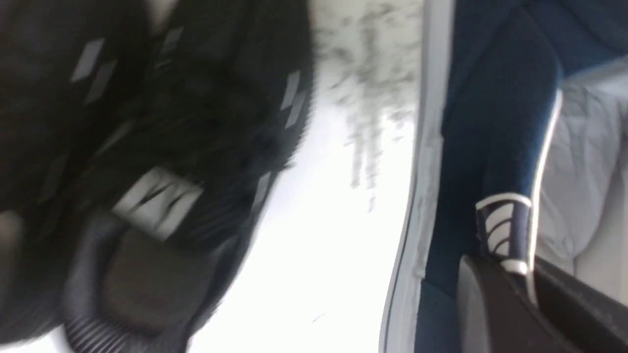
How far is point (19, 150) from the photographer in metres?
0.214

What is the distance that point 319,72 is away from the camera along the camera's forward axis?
0.318 m

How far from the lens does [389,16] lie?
0.323 m

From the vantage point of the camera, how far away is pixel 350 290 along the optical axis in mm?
332

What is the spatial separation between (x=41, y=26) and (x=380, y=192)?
23.1 cm

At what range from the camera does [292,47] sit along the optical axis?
267 millimetres

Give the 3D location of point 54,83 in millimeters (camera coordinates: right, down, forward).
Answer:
(-137, -52, 228)

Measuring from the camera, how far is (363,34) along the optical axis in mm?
321

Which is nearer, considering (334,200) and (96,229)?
(96,229)

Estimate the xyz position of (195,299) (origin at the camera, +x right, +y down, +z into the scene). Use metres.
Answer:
(-0.069, 0.062, 0.239)

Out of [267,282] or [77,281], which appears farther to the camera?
[267,282]

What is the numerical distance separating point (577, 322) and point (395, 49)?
27.3cm

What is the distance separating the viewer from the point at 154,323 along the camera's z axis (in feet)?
0.771

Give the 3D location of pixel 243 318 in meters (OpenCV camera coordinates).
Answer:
(-0.058, 0.097, 0.322)

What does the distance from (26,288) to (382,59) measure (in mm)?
260

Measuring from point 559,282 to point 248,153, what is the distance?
0.579 feet

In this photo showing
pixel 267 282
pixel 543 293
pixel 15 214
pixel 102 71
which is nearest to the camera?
pixel 543 293

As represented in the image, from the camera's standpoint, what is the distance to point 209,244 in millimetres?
208

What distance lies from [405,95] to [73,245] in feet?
0.770

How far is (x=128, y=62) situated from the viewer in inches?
10.10

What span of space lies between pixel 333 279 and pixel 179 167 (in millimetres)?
160

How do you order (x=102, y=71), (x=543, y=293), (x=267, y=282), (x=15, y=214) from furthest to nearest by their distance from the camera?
1. (x=267, y=282)
2. (x=102, y=71)
3. (x=15, y=214)
4. (x=543, y=293)

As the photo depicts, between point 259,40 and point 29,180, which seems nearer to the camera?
point 29,180
